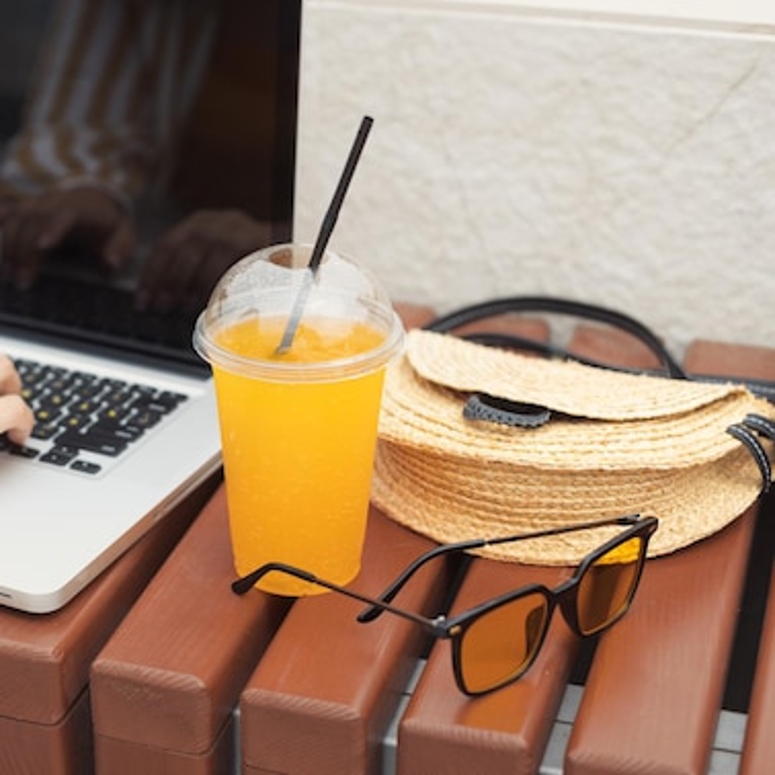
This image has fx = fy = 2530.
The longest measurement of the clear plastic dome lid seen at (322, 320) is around 97 mm.
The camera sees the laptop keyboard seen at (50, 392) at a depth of 1448 mm.
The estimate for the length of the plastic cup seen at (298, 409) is 167 mm.
